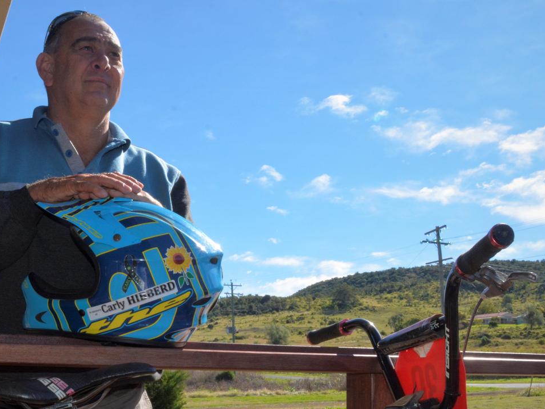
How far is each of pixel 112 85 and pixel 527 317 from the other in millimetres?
62975

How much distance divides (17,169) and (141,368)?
0.97 meters

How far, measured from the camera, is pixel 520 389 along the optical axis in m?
10.2

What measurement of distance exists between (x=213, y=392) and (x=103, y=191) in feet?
175

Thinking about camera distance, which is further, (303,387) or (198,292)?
(303,387)

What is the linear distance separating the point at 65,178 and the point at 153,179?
75 centimetres

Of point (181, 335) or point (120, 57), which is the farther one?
point (120, 57)

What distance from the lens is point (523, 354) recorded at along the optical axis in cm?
247

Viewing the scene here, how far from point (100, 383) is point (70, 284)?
56 cm

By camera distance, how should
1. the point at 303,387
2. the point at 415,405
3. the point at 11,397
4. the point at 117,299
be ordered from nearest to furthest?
the point at 11,397 → the point at 117,299 → the point at 415,405 → the point at 303,387

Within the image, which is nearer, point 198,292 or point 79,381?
point 79,381

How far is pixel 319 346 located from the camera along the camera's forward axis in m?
2.16

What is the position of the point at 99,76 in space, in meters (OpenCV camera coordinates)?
(-0.60, -0.45, 2.14)

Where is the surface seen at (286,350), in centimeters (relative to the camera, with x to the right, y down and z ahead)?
(5, 48, 205)

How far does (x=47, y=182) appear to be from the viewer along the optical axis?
1.51m

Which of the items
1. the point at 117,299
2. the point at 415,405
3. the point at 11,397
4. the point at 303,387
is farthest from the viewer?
the point at 303,387

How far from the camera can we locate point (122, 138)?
7.30 feet

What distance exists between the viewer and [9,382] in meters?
1.15

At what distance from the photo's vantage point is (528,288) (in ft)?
249

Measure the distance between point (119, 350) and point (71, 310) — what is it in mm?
265

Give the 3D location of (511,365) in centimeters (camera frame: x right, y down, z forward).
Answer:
(90, 60, 239)

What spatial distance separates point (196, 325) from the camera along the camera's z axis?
1.71 meters

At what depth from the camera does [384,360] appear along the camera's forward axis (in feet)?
7.10
